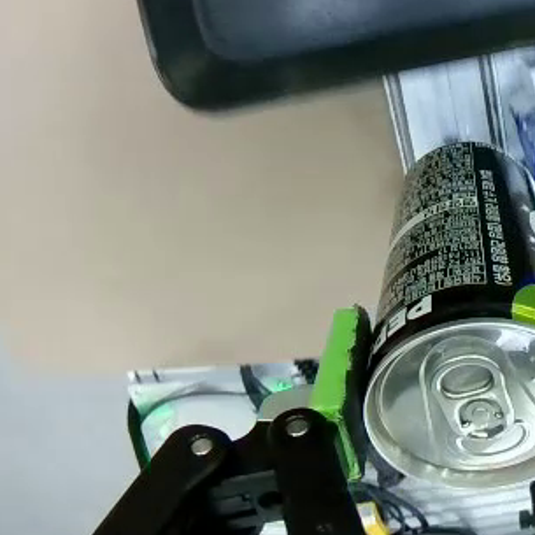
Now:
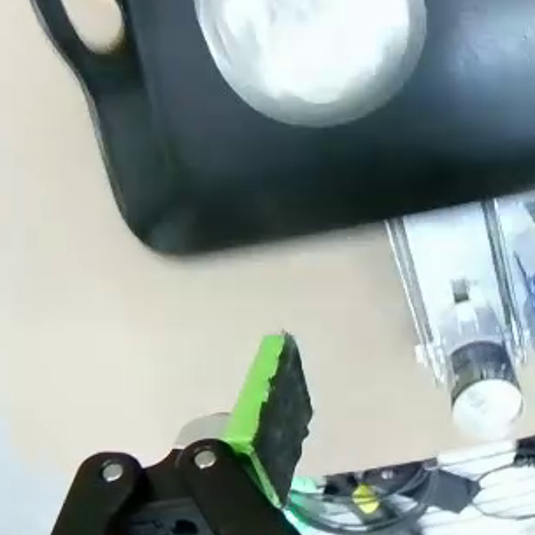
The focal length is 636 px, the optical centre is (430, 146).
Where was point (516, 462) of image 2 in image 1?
hidden
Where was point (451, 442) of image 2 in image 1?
hidden
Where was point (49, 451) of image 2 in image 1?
[24, 321]
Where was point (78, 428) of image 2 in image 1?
[54, 293]
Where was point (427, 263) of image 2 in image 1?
[420, 113]
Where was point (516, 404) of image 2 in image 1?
hidden
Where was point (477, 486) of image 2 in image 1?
hidden
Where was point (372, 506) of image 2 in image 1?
hidden
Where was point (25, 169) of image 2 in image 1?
[29, 9]
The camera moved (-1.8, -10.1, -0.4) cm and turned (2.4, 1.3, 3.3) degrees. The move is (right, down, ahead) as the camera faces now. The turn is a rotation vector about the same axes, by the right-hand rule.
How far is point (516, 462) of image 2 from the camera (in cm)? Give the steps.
In image 1: hidden, so can't triangulate
Depth by eye: about 74.8 cm
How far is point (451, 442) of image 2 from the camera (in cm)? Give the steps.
In image 1: hidden, so can't triangulate
Depth by eye: about 58.4 cm
